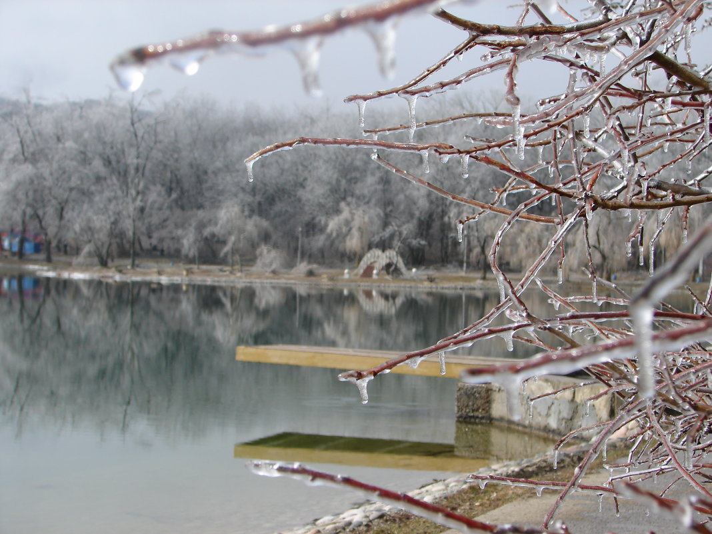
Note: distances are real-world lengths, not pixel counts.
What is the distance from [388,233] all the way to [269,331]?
68.3ft

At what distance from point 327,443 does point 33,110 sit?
38.7 m

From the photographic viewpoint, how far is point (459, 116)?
1.66 m

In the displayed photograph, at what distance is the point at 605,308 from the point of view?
1331cm

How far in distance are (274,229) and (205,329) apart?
24.0 meters

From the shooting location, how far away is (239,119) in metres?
47.1

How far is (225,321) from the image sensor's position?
655 inches

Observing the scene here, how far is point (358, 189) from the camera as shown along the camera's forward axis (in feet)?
124

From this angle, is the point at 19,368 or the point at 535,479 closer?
the point at 535,479

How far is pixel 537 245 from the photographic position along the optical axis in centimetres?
2670

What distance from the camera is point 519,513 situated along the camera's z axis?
11.0ft

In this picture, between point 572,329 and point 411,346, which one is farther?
point 411,346

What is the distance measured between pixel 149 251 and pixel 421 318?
26976 mm

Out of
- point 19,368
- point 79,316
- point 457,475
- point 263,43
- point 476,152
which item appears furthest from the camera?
point 79,316

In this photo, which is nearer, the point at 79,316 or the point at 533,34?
the point at 533,34

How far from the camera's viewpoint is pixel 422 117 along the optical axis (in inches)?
1465

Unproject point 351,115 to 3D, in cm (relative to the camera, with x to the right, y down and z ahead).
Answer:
(-30, -914, 4347)

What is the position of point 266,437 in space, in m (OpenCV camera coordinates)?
(-0.89, 1.69, 7.17)

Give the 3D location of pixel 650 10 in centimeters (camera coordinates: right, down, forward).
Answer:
(51, -44, 124)

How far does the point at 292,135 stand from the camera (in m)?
42.1

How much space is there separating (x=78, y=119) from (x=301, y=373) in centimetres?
3464

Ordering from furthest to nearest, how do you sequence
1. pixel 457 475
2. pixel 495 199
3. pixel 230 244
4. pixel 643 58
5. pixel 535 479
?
pixel 230 244
pixel 457 475
pixel 535 479
pixel 495 199
pixel 643 58

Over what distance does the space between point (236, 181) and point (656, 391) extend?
40206 millimetres
